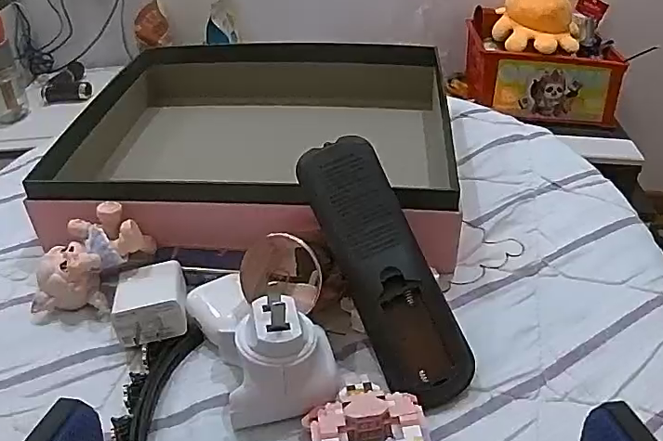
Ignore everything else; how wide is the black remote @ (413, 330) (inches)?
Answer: about 1.6 in
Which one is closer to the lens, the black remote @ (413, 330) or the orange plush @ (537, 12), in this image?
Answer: the black remote
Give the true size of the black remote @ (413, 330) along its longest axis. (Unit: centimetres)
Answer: about 15.1 cm
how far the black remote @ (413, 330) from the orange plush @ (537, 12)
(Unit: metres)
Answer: about 1.007 m
